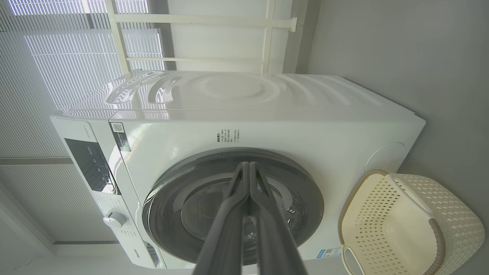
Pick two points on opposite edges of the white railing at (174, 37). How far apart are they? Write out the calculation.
True span ≈ 91.4 cm
Edges: (113, 37), (271, 37)
Span in the image = 271 - 113 = 158 px
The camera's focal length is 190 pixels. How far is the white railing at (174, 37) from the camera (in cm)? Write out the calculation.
Distance = focal length × true span / span in the image = 190 × 91.4 / 158 = 109.9 cm
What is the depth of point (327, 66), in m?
0.884
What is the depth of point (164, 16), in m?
1.030
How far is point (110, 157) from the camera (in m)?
0.392
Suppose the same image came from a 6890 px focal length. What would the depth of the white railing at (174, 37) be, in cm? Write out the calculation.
Distance = focal length × true span / span in the image = 6890 × 91.4 / 158 = 3985.7 cm
